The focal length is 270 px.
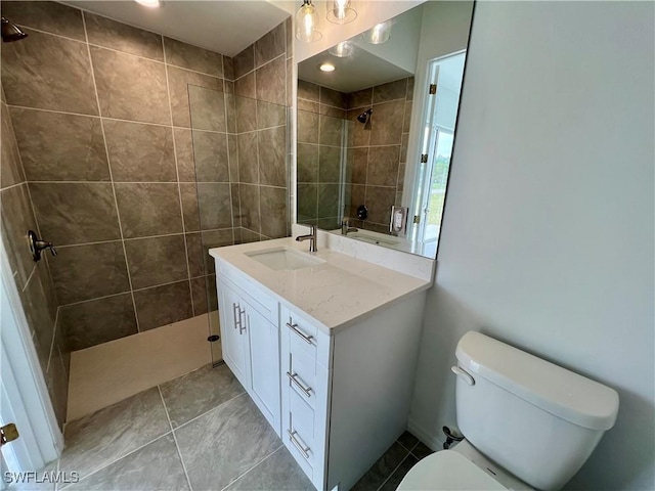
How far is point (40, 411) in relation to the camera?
1186mm

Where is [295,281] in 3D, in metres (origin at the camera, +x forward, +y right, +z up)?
(1.23, -0.15, -0.17)

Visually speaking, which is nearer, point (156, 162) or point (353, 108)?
point (353, 108)

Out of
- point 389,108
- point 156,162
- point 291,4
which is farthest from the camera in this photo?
point 156,162

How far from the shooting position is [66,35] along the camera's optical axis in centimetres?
163

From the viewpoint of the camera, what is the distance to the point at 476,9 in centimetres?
97

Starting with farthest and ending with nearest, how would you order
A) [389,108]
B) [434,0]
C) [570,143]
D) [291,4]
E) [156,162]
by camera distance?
1. [156,162]
2. [291,4]
3. [389,108]
4. [434,0]
5. [570,143]

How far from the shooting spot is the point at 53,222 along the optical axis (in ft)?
5.83

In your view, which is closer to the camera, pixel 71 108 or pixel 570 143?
pixel 570 143

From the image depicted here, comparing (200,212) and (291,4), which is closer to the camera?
(291,4)

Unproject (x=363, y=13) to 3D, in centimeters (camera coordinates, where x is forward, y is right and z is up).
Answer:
(130, 18, 112)

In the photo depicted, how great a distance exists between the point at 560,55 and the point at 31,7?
2.62 m

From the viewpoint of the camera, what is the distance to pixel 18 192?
1.42 m

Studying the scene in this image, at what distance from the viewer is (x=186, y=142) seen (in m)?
2.18

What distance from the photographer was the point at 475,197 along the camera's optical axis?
105 cm

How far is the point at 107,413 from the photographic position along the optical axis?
4.93 ft

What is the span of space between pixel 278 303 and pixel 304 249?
697 mm

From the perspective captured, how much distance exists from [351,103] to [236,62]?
1.38 metres

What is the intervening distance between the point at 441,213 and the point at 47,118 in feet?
7.76

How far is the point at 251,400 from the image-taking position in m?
1.62

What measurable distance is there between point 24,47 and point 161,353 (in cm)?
206

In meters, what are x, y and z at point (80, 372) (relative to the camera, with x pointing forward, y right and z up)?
(1.82, -1.68, -0.87)

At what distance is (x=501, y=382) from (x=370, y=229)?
2.96 feet
